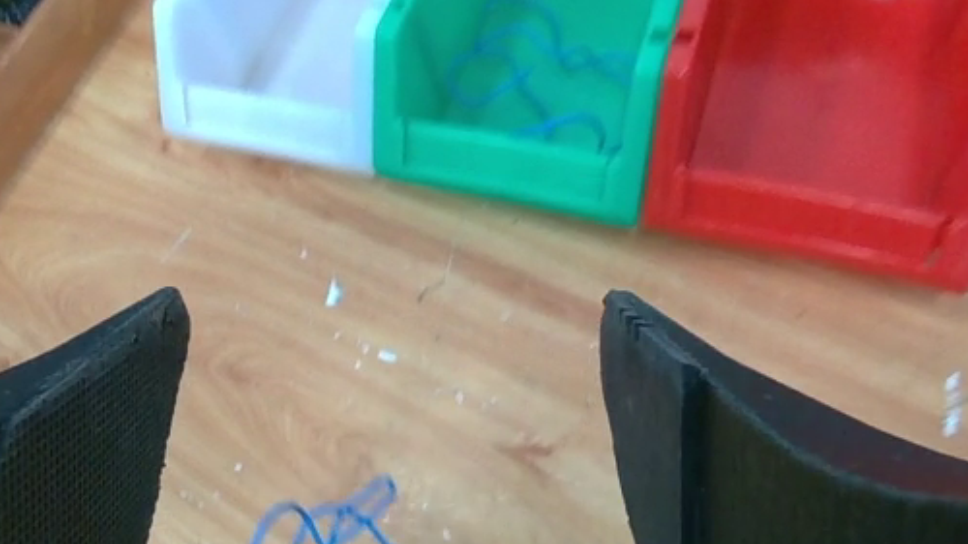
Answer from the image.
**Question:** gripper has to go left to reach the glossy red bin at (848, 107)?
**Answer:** no

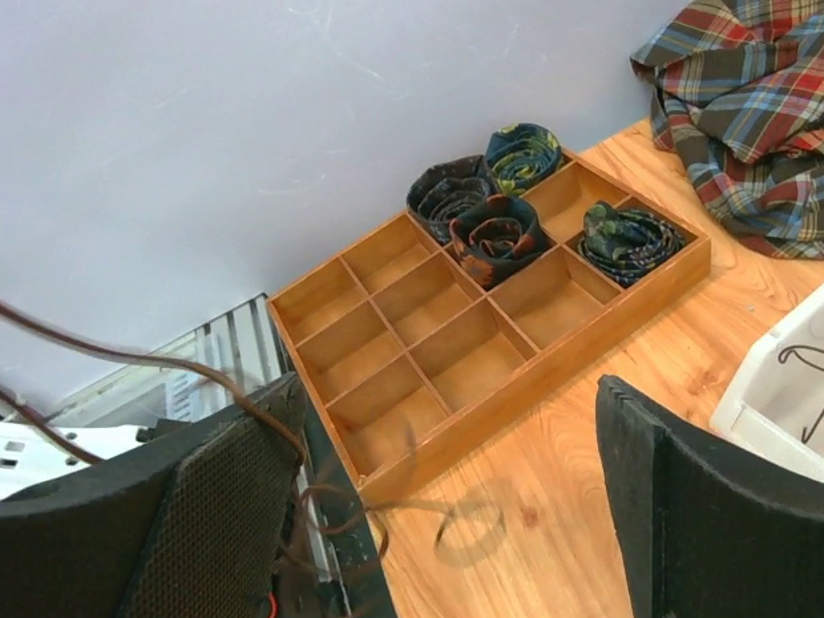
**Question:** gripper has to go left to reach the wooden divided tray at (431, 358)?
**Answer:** yes

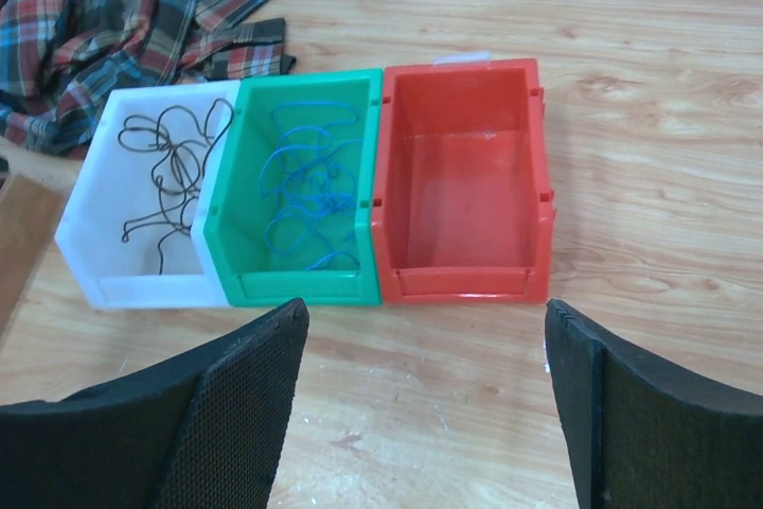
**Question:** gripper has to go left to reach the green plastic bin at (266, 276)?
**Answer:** yes

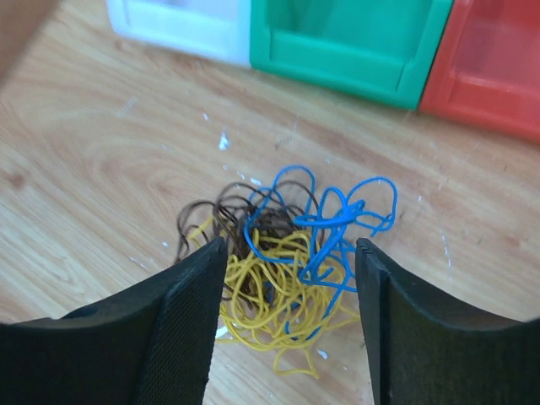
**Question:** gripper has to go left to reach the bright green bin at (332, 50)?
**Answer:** no

